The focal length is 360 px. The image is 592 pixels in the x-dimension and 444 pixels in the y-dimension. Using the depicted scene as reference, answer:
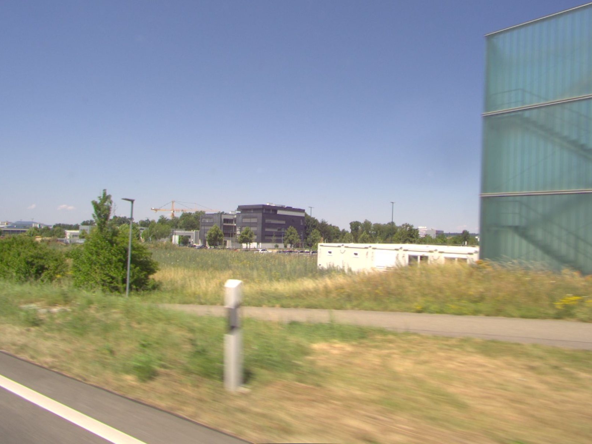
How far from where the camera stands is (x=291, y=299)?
1501 cm

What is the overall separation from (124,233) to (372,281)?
15028 millimetres

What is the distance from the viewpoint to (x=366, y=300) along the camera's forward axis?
13461mm

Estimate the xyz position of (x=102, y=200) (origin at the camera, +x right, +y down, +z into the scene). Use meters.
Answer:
(-11.17, -1.19, 20.97)

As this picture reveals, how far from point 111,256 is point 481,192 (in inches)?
755

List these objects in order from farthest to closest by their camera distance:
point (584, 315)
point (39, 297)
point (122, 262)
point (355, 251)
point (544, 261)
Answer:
point (355, 251)
point (122, 262)
point (544, 261)
point (584, 315)
point (39, 297)

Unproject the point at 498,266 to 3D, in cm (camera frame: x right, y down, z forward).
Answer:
(836, 177, 1500)

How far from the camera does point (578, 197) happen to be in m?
13.8

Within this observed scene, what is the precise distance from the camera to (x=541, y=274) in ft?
47.1

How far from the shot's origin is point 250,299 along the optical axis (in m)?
15.8

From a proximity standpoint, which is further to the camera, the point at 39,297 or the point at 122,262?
the point at 122,262

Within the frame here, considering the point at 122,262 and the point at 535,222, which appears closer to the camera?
the point at 535,222

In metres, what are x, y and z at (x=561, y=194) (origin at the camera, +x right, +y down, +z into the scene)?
(10.31, -1.03, 14.17)

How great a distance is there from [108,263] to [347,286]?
13.6m

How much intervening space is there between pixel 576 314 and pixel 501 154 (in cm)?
810

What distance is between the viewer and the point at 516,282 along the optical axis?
13456 mm

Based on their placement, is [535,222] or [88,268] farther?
[88,268]

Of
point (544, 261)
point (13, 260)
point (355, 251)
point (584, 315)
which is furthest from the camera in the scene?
point (355, 251)

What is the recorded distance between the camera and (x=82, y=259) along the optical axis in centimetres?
2171

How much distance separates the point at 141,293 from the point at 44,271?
1380 centimetres

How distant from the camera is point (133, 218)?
18951mm

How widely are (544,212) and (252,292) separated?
43.7 ft

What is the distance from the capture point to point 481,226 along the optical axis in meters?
16.0
